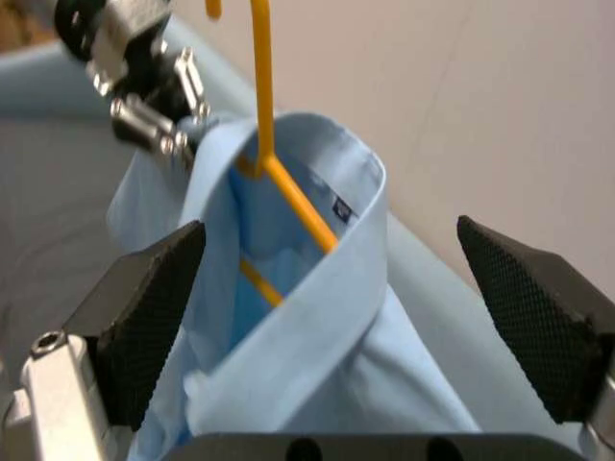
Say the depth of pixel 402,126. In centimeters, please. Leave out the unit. 74.8
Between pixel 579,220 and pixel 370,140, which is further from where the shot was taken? pixel 370,140
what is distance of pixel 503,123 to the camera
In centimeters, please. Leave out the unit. 62.2
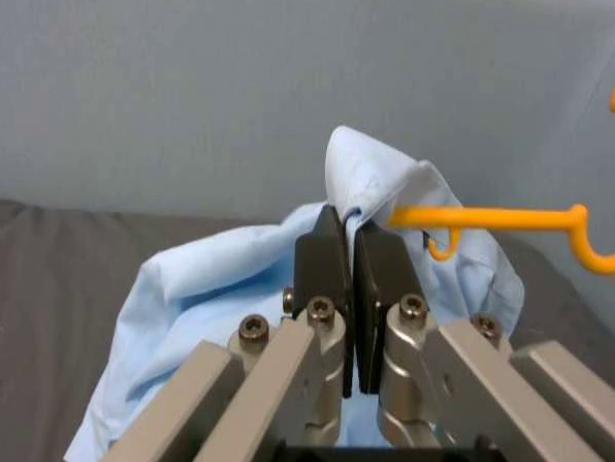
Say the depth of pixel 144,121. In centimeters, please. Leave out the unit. 52.9
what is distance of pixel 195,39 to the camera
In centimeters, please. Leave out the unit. 48.3
